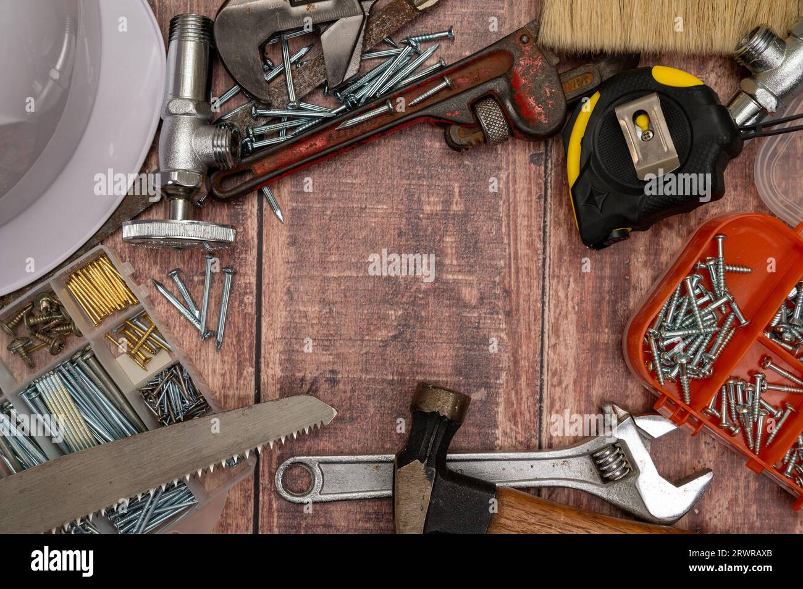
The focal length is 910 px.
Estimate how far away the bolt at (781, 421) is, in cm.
45.3
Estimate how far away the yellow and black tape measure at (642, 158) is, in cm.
42.7
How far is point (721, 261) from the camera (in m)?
0.441
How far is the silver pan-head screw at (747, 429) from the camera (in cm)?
44.8
